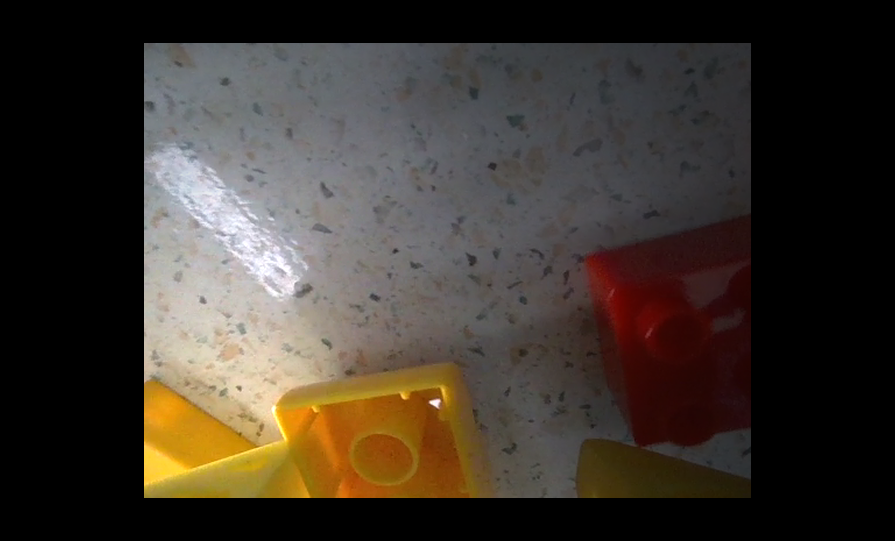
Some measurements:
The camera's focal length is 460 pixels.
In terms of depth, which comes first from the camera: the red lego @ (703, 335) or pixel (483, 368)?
red lego @ (703, 335)

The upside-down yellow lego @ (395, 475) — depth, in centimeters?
8.3

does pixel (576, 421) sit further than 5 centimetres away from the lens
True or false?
True.

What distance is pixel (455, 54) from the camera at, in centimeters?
7.9

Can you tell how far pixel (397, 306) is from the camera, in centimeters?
9.5

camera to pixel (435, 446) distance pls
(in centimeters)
8.7

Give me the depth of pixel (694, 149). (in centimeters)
8.2

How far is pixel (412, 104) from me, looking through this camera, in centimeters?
8.2

